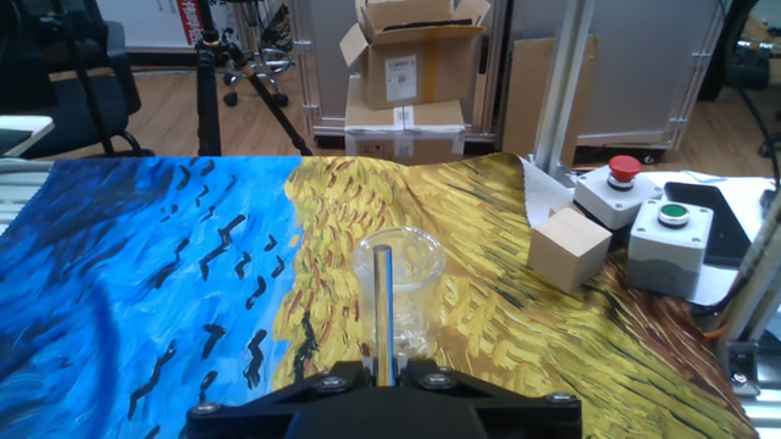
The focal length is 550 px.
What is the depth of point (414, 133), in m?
1.75
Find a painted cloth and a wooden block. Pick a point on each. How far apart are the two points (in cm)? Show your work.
Painted cloth: at (183, 281), depth: about 62.1 cm
Wooden block: at (568, 248), depth: about 57.6 cm
Offset in the image plane: about 42.0 cm
Depth offset = 62.1 - 57.6 = 4.5 cm
Total distance = sqrt(offset in the image plane^2 + depth offset^2) = sqrt(42.0^2 + 4.5^2) = 42.2 cm
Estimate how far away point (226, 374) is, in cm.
52.6
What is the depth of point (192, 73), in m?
2.93
